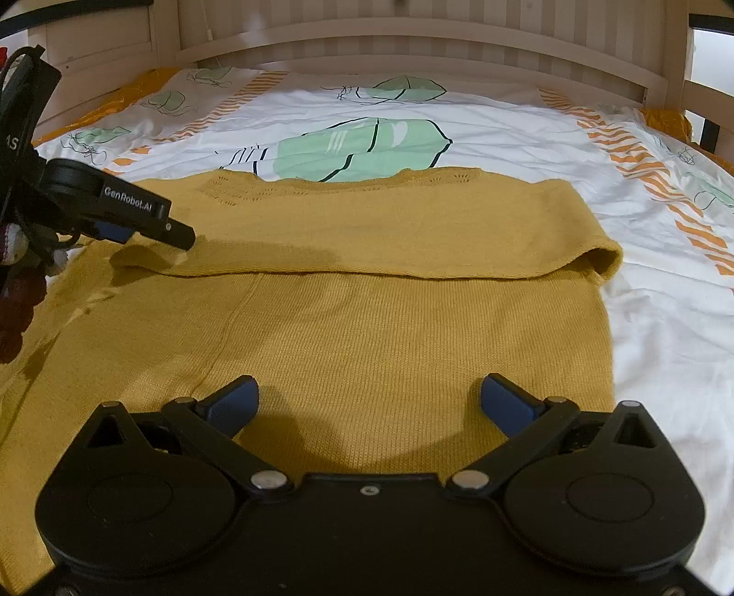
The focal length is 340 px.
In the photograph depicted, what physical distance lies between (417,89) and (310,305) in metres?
0.78

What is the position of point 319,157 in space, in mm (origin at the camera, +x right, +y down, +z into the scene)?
(-64, -176, 392)

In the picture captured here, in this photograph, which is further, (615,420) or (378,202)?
(378,202)

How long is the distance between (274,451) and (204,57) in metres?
1.47

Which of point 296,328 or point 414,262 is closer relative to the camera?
point 296,328

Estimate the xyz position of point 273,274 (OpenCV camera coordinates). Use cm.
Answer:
(-6.1, -1.6, 20.3)

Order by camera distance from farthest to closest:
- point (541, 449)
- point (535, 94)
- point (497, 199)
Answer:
point (535, 94)
point (497, 199)
point (541, 449)

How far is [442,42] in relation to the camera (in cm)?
90.0

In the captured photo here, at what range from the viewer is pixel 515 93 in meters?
0.75

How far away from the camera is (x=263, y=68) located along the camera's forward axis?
1.00m

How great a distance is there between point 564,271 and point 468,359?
0.318 ft

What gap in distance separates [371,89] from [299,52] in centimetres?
49.0

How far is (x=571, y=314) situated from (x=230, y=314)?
0.604 feet

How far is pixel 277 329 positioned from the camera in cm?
16.6

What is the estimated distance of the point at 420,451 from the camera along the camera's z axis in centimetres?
11.3

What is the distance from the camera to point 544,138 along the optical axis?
46.5cm

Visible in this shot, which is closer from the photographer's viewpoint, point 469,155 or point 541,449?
point 541,449

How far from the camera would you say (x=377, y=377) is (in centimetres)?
14.0

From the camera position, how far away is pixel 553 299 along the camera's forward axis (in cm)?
16.8

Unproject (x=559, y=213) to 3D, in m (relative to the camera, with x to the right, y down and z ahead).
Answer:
(0.141, -0.066, 0.224)

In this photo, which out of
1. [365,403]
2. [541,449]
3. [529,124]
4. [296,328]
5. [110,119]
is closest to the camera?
[541,449]

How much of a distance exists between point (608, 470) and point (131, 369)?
0.641 feet

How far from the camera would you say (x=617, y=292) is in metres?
0.18
